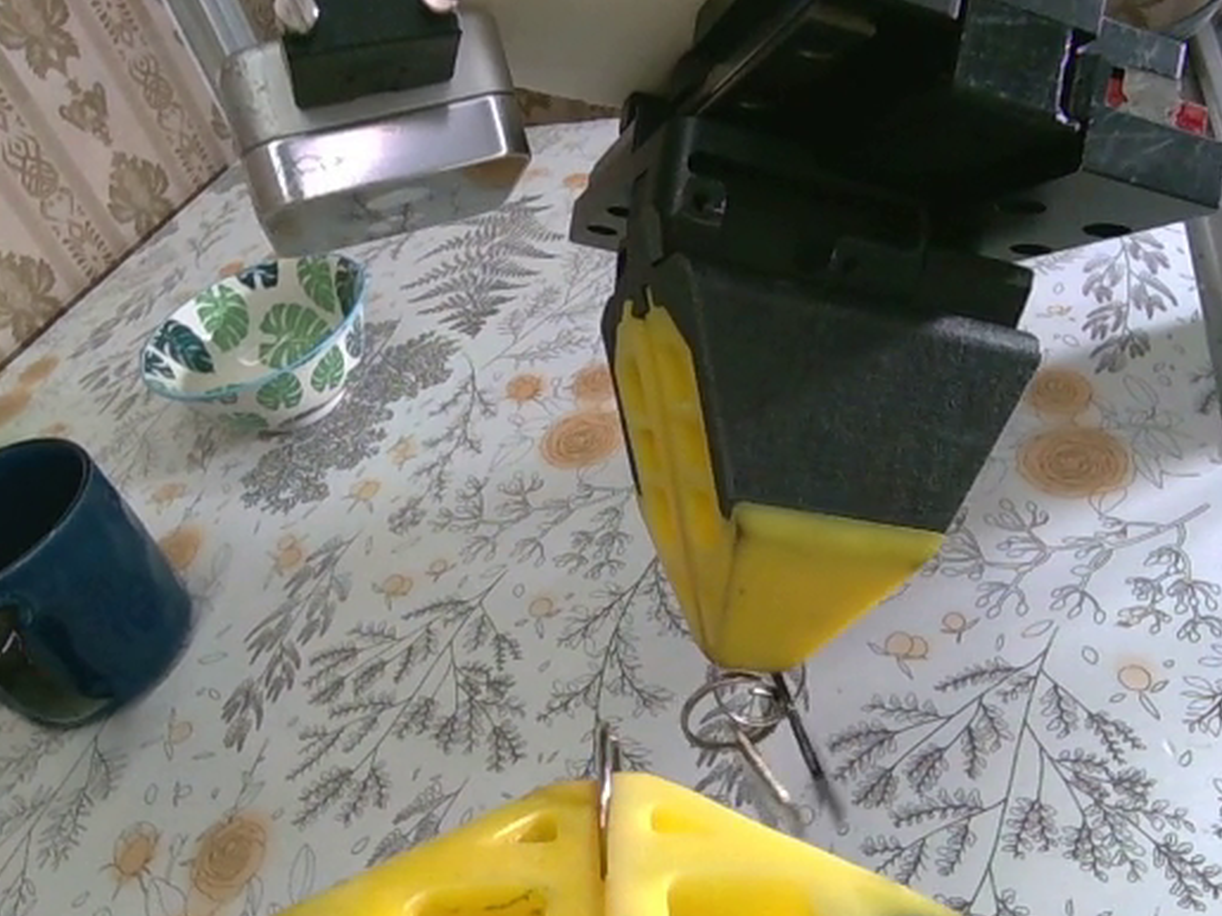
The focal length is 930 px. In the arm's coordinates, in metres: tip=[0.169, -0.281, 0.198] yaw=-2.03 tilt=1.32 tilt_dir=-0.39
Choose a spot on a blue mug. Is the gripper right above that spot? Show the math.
Blue mug: at (10, 580)
Where the gripper would land: below the picture
Offset right in the picture ≈ -0.230 m
Offset up in the picture ≈ 0.167 m
Picture right, in the arm's axes = (cos(yaw), sin(yaw)) = (cos(-2.03), sin(-2.03)) = (-0.443, -0.896)
Picture up, in the arm's axes = (-sin(yaw), cos(yaw)) = (0.896, -0.443)
Move = offset right · picture right + offset up · picture up = -0.230 · (-0.443, -0.896) + 0.167 · (0.896, -0.443) = (0.252, 0.132) m
Goal = tip + move = (0.169, -0.281) + (0.252, 0.132) = (0.421, -0.149) m
Distance to move = √(0.252² + 0.132²) = 0.284 m
Lined up (within 0.02 m)? 0.284 ≥ 0.02, so no
